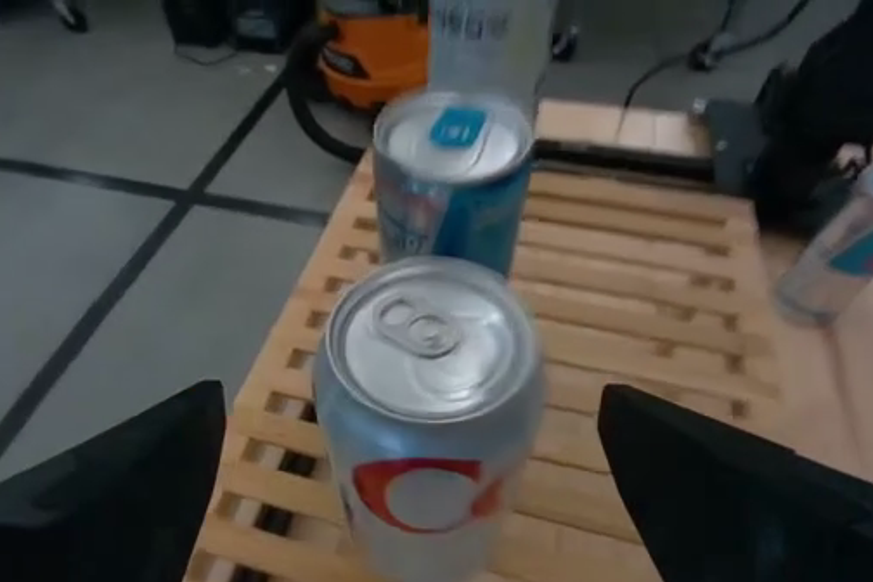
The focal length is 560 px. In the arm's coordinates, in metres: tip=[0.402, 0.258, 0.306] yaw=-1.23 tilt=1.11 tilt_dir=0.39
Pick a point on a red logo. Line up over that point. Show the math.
Red logo: at (383, 485)
Spot straight below the gripper: (433, 500)
Error right in the image ≈ -0.012 m
Error up in the image ≈ 0.005 m
Image right, in the arm's axes = (cos(yaw), sin(yaw)) = (cos(-1.23), sin(-1.23)) = (0.334, -0.942)
Image up, in the arm's axes = (-sin(yaw), cos(yaw)) = (0.942, 0.334)
Move = error right * image right + error up * image up = -0.012 * (0.334, -0.942) + 0.005 * (0.942, 0.334) = (0.001, 0.013) m
Target = tip + move = (0.402, 0.258) + (0.001, 0.013) = (0.403, 0.271) m
Length of the move = sqrt(0.001^2 + 0.013^2) = 0.013 m
Lined up already (within 0.02 m)? 0.013 < 0.02, so yes
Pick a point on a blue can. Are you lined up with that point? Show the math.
Blue can: at (454, 174)
Spot straight below the gripper: (433, 500)
Error right in the image ≈ 0.013 m
Error up in the image ≈ 0.085 m
Image right, in the arm's axes = (cos(yaw), sin(yaw)) = (cos(-1.23), sin(-1.23)) = (0.334, -0.942)
Image up, in the arm's axes = (-sin(yaw), cos(yaw)) = (0.942, 0.334)
Move = error right * image right + error up * image up = 0.013 * (0.334, -0.942) + 0.085 * (0.942, 0.334) = (0.084, 0.016) m
Target = tip + move = (0.402, 0.258) + (0.084, 0.016) = (0.486, 0.274) m
Length of the move = sqrt(0.084^2 + 0.016^2) = 0.086 m
Lined up (within 0.02 m)? 0.086 >= 0.02, so no
